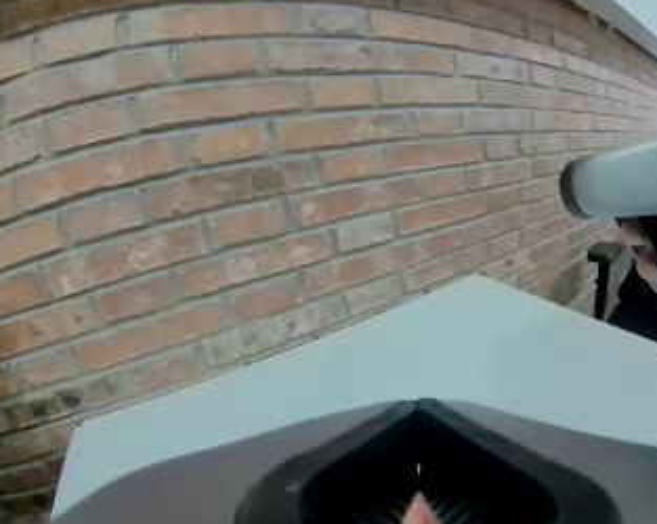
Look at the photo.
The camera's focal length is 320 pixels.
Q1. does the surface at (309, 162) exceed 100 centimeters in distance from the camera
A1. no

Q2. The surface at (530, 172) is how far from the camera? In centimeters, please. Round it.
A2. approx. 64 centimeters

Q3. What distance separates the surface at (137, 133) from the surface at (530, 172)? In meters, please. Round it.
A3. approx. 0.77 meters

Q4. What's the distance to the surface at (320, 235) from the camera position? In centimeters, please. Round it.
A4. approx. 50 centimeters

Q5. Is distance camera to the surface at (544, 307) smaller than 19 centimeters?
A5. no

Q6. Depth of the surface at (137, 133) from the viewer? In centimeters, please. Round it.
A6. approx. 38 centimeters

